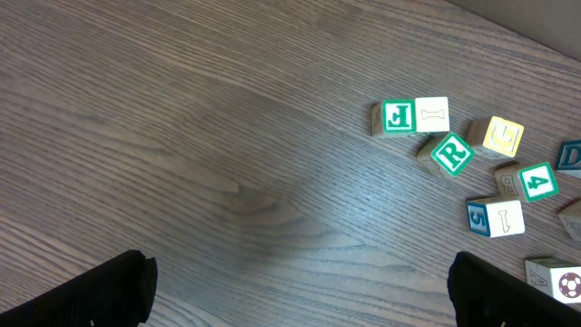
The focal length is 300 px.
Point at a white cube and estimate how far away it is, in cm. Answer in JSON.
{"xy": [495, 213], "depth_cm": 25.2}
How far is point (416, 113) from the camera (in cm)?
25.6
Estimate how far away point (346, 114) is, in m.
0.287
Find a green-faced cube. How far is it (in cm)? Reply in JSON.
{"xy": [445, 157], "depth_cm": 25.5}
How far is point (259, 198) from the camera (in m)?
0.282
